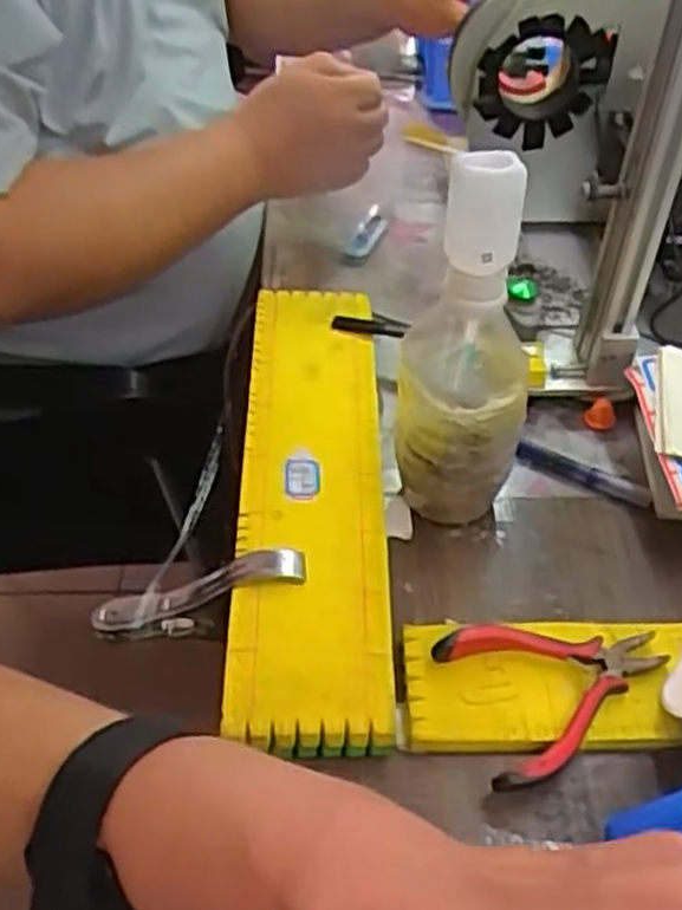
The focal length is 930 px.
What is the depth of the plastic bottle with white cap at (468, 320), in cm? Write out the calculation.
Edge pixels: (459, 153), (459, 526)
Actual size across the view ≈ 20.6 cm
Size in the image = 526 - 153 = 373 px
Distance = focal length * actual size / size in the image = 930 * 20.6 / 373 = 51.4 cm
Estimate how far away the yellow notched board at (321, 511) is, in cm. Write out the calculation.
Edge pixels: (310, 290), (307, 758)
Actual size across the view ≈ 27.8 cm
Size in the image = sqrt((310 - 307)^2 + (758 - 290)^2) = 468 px
Distance = focal length * actual size / size in the image = 930 * 27.8 / 468 = 55.2 cm
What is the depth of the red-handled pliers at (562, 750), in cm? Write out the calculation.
Edge pixels: (430, 656), (668, 656)
Actual size across the view ≈ 11.9 cm
Size in the image = 668 - 430 = 238 px
Distance = focal length * actual size / size in the image = 930 * 11.9 / 238 = 46.5 cm
